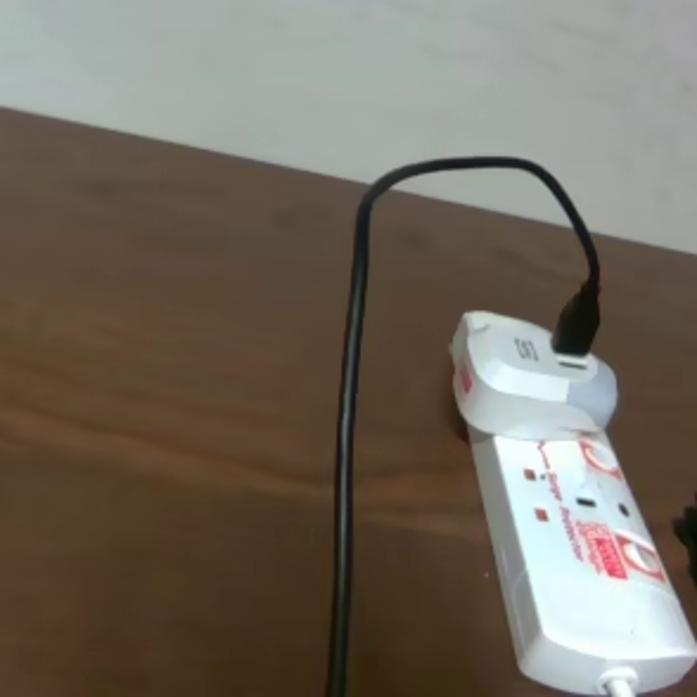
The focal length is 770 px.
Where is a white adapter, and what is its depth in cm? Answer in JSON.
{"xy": [605, 641], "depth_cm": 26.5}
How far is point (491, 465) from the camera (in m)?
0.343
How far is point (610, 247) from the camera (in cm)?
61.3
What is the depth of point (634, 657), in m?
0.263
